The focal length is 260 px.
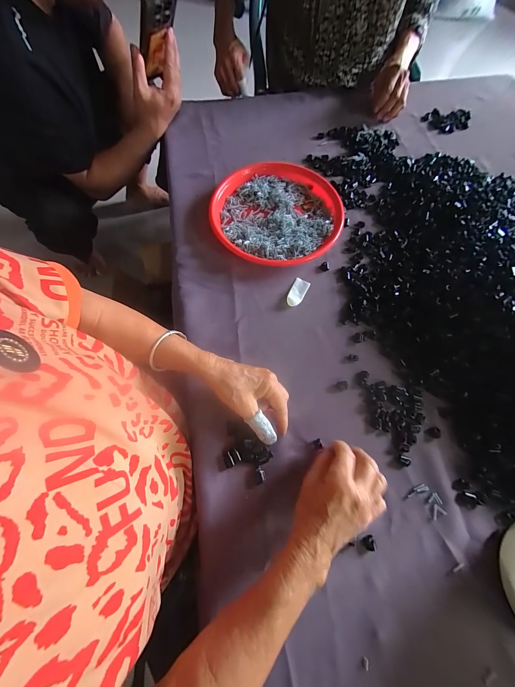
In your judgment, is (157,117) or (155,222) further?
(155,222)

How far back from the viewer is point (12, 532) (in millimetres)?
135

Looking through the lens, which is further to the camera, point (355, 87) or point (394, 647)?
point (355, 87)

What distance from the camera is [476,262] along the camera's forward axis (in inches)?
15.35

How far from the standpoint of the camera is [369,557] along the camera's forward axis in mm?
318

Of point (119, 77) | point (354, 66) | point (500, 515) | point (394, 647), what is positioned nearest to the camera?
point (394, 647)

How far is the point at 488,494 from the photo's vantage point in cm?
33.8

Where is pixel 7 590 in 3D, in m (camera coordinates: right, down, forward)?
(-0.123, 0.121, 0.129)

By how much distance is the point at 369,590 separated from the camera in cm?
30.7

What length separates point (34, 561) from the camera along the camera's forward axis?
14.1 cm

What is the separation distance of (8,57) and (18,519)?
2.457 feet

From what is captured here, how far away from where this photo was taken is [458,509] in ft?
1.095

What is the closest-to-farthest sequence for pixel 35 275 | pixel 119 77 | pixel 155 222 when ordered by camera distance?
pixel 35 275
pixel 119 77
pixel 155 222

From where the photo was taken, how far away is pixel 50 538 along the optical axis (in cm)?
15.1

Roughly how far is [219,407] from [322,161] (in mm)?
538

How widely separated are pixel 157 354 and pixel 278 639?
11.79 inches

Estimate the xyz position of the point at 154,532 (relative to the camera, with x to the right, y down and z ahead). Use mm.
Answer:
(-91, 168, 232)

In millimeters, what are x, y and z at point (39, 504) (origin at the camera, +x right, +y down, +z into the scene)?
(-129, 95, 154)

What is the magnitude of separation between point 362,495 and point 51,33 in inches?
37.84

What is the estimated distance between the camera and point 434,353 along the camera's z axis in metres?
0.392

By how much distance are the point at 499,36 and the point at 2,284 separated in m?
2.711

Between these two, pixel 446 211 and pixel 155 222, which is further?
pixel 155 222

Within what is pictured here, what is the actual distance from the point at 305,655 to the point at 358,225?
2.019ft
